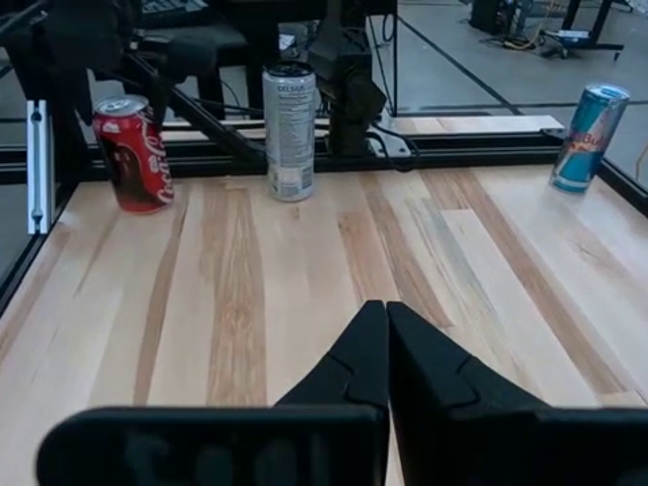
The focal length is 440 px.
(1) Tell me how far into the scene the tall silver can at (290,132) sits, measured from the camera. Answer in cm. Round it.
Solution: 49 cm
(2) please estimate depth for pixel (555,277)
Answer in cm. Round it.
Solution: 45 cm
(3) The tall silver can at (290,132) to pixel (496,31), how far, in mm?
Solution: 4963 mm
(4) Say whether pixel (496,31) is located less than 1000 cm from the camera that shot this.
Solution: yes
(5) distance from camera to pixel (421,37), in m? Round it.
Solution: 4.39 m
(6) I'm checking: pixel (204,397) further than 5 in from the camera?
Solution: yes
